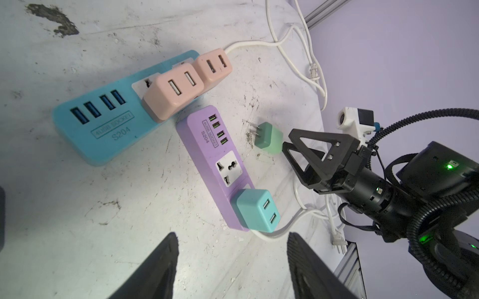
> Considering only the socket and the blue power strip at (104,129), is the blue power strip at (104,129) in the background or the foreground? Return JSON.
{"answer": "the foreground"}
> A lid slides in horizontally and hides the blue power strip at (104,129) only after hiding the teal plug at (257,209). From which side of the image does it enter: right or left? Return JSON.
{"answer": "right"}
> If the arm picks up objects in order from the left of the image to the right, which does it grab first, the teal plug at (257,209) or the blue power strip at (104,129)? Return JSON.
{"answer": "the blue power strip"}
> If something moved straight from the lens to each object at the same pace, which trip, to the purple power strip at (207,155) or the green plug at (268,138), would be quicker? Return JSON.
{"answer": "the purple power strip"}
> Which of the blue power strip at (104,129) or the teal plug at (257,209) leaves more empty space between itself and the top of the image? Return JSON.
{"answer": "the teal plug"}
